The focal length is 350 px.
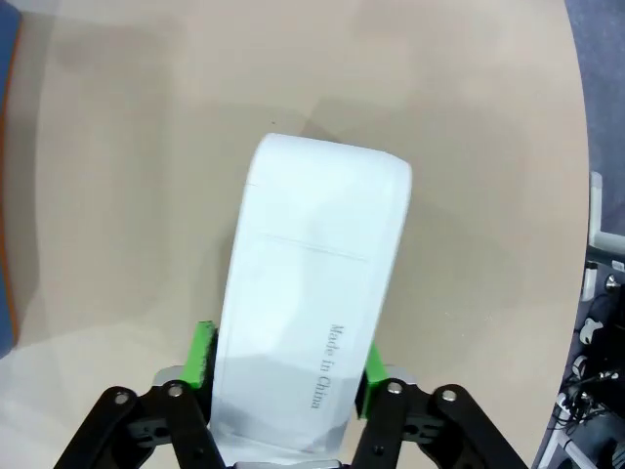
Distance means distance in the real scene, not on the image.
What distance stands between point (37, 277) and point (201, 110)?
0.14 metres

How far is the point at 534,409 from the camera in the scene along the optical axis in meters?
0.18

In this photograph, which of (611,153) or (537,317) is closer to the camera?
(537,317)

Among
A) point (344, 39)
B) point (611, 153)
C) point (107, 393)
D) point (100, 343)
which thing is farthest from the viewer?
point (611, 153)

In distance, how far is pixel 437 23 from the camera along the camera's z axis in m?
0.15

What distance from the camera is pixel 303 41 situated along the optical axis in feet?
0.50

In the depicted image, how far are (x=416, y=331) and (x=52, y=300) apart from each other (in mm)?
209

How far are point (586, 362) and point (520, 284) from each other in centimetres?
126.1

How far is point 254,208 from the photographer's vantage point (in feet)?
0.30

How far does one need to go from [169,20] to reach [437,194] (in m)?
0.16

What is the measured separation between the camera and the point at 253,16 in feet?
0.49

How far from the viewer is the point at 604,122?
3.021 ft

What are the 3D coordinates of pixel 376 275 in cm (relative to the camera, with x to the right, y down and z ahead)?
(1.7, 0.9, 9.2)

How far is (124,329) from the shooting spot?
6.71 inches

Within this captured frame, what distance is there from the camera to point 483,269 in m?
0.17

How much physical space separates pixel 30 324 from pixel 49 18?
0.20m

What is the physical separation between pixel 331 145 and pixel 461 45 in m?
0.12

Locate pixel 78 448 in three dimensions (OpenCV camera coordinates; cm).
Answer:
(-6.0, 5.3, 6.4)

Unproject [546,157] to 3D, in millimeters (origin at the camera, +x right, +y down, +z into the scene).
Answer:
(126, -45, 159)

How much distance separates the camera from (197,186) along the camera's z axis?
0.16 meters

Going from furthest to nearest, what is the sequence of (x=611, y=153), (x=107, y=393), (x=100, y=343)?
1. (x=611, y=153)
2. (x=100, y=343)
3. (x=107, y=393)
